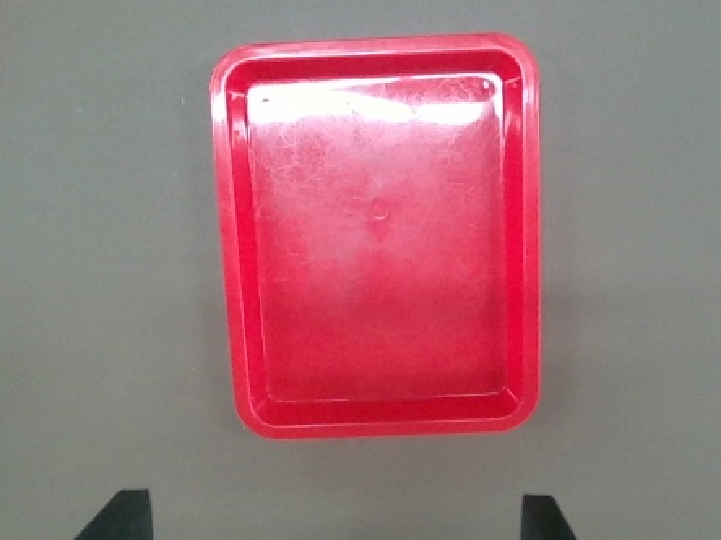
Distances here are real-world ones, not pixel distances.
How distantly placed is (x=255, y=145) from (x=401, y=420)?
272mm

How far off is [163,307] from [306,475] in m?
0.205

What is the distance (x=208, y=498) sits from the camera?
1.957 feet

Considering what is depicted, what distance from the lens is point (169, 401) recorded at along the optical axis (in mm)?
584

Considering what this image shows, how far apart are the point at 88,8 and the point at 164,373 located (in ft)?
1.057

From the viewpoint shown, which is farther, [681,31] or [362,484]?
[362,484]

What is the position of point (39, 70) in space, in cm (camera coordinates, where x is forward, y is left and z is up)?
(54.6, 27.4, 17.1)

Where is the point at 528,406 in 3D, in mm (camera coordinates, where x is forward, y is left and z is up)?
(543, -147, -120)

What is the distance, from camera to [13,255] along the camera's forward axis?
57.1 centimetres

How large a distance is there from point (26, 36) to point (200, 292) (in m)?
0.261

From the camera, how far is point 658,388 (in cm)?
56.0

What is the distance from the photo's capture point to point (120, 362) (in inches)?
22.88

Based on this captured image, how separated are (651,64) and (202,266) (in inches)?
16.73

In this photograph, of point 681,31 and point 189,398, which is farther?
point 189,398

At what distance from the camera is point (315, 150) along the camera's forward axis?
54.4cm

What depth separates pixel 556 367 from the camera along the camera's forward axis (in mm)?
562

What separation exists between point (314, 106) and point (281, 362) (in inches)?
8.97

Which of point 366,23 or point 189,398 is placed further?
point 189,398

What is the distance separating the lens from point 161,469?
59.5 cm

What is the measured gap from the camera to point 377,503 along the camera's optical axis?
0.589 meters

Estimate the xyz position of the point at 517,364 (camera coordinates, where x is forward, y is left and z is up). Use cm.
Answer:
(54.9, -13.9, -8.3)
